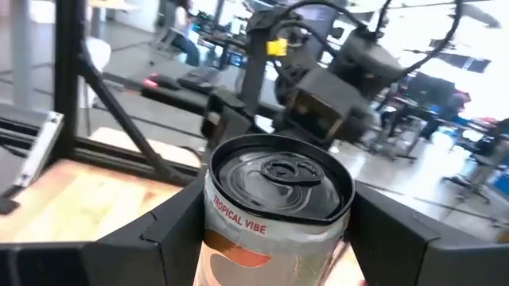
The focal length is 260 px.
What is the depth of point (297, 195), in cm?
8.6
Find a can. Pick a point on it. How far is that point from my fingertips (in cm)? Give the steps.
Where the fingertips would meet: at (277, 188), depth ≈ 10.9 cm
Can: at (280, 191), depth ≈ 8.6 cm
Forward = object depth − fingertip depth = 8.6 − 10.9 = -2.3 cm
Right of the fingertips ≈ -0.1 cm
Down from the fingertips ≈ -0.3 cm
Distance = √(forward² + right² + down²) = √((-2.3)² + (-0.1)² + (-0.3)²) = 2.3 cm
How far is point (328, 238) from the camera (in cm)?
7.9
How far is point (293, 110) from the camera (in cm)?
22.6
